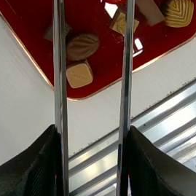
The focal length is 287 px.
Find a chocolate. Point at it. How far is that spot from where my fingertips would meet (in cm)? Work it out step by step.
Where the fingertips would meet: pixel (91, 133), depth ≈ 14.9 cm
Chocolate: pixel (82, 46), depth ≈ 26.8 cm
Ahead = object depth − fingertip depth = 26.8 − 14.9 = 11.9 cm
Right of the fingertips ≈ -1.1 cm
Down from the fingertips ≈ -6.7 cm
Total distance = √(ahead² + right² + down²) = √(11.9² + (-1.1)² + (-6.7)²) = 13.7 cm
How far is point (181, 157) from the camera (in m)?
0.35
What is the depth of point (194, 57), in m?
0.30
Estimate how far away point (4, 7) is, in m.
0.26
